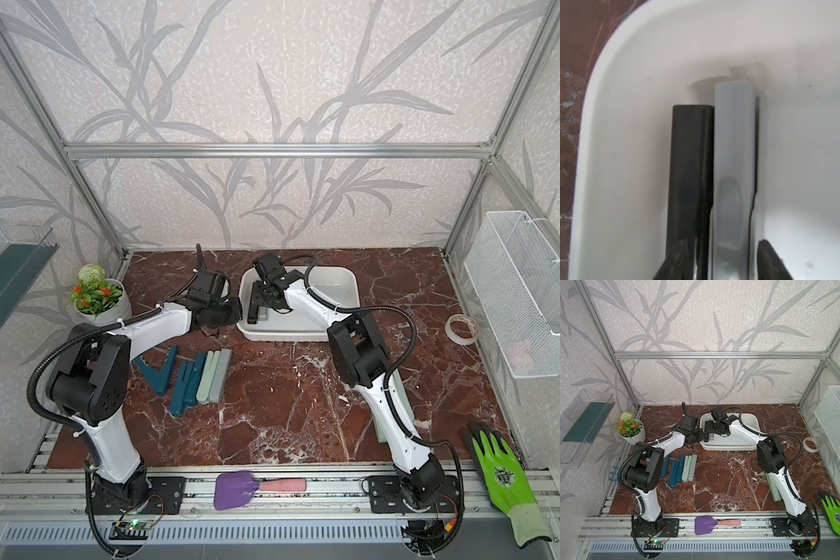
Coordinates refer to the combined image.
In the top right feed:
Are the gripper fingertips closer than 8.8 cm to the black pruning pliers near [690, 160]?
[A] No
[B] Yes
B
